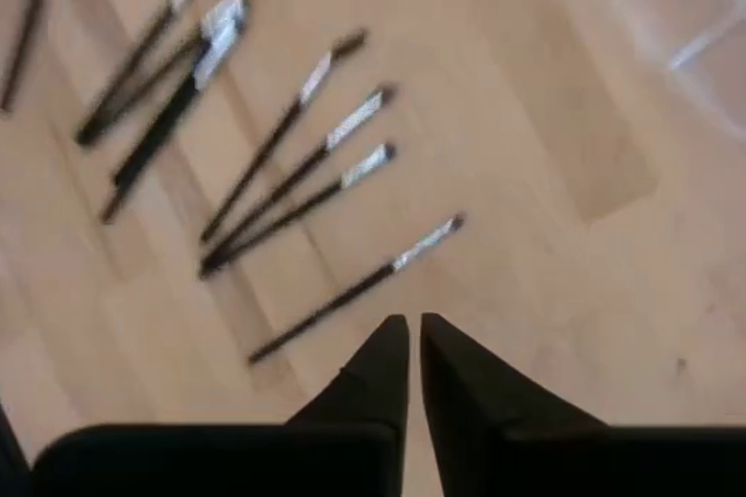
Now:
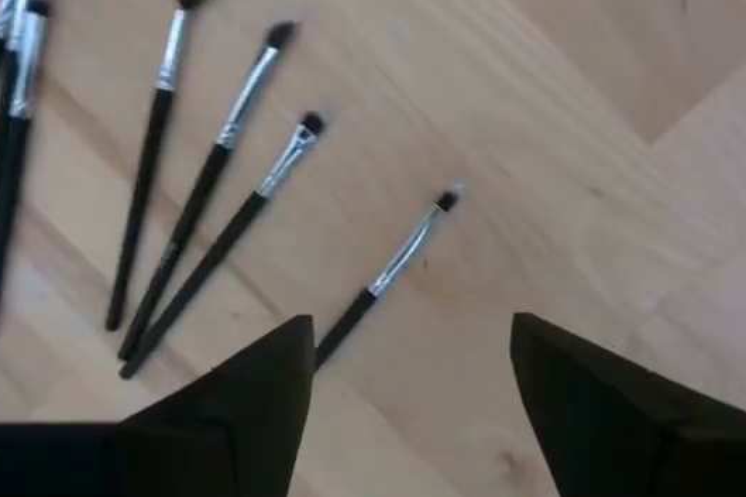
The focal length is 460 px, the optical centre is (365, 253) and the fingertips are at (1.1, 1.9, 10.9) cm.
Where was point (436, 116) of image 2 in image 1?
[466, 169]
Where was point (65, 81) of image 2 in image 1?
[236, 75]
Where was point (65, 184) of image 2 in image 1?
[209, 140]
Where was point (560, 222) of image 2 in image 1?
[521, 256]
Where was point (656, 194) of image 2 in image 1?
[582, 256]
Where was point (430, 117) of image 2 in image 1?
[462, 169]
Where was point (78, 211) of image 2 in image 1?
[210, 158]
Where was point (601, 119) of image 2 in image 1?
[562, 201]
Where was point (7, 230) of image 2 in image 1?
[151, 154]
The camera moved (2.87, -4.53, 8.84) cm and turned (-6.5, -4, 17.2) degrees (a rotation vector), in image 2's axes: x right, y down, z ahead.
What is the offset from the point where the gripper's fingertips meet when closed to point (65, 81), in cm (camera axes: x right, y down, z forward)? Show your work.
Match in image 1: (236, 75)
Lens distortion: small
Corrected for the turn = (236, 75) rotated by (6.5, 4, -17.2) degrees = (209, 61)
Disparity in x = 209 - 65 = 144 px
Pixels from centre = 209 - 365 = -156 px
Depth = (focal length * move right - pixels from centre * move ahead) / disparity = (460 * 2.87 - (-156) * 8.84) / 144 = (1320.2 - (-1379.04)) / 144 = 2699.24 / 144 = 18.7 cm
Right of the camera ~ -12.3 cm
Down from the camera ~ -7.1 cm
From the fingertips = (right, down, depth) - fingertips = (-12.3, -7.1, 18.7) - (1.1, 1.9, 10.9) = (-13.4, -9.0, 7.8) cm
Would the fingertips close on that exact spot? no
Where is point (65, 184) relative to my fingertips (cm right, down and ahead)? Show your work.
Match in image 1: (209, 140)
Lens distortion: small
Corrected for the turn = (209, 140) rotated by (6.5, 4, -17.2) degrees = (206, 135)
Disparity in x = 206 - 65 = 141 px
Pixels from centre = 206 - 365 = -159 px
Depth = (focal length * move right - pixels from centre * move ahead) / disparity = (460 * 2.87 - (-159) * 8.84) / 141 = (1320.2 - (-1405.56)) / 141 = 2725.76 / 141 = 19.3 cm
Right of the camera ~ -12.7 cm
Down from the camera ~ -3.0 cm
From the fingertips = (right, down, depth) - fingertips = (-12.7, -3.0, 19.3) - (1.1, 1.9, 10.9) = (-13.8, -4.9, 8.4) cm
Would the fingertips close on that exact spot? no
